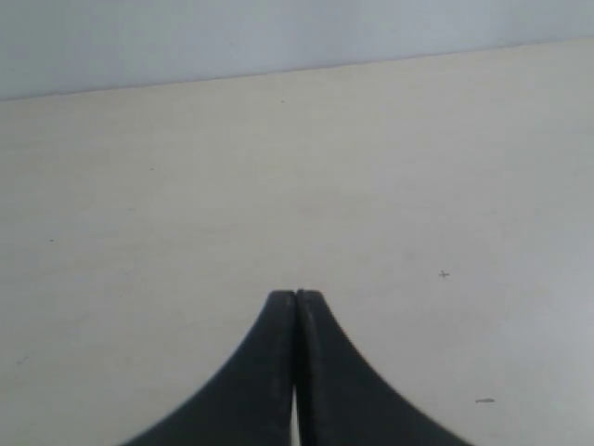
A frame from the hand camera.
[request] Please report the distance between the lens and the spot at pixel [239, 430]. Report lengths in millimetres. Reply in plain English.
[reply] It's about 61 mm away.
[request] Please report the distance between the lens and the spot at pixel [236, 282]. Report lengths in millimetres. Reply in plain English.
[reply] It's about 365 mm away.
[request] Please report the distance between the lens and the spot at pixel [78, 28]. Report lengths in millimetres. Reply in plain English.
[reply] It's about 513 mm away.
